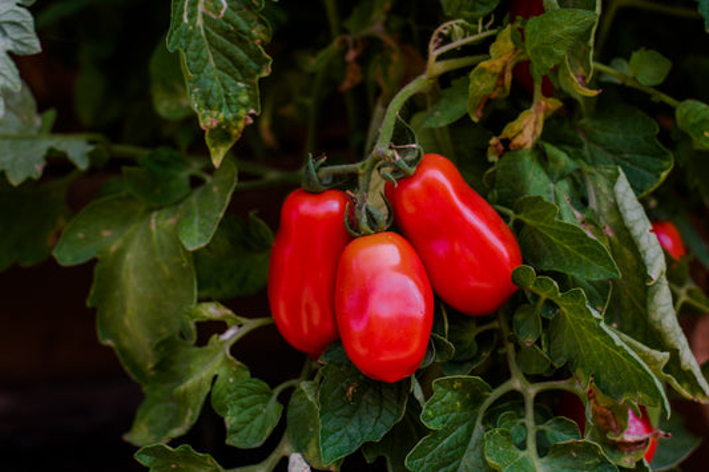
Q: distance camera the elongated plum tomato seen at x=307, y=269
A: Roughly 43.9 cm.
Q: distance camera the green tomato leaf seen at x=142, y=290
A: Roughly 51.2 cm.
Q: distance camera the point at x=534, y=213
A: Roughly 43.3 cm.
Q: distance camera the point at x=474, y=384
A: Roughly 43.7 cm.
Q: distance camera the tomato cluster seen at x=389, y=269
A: Roughly 40.8 cm.
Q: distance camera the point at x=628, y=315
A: Roughly 45.3 cm.
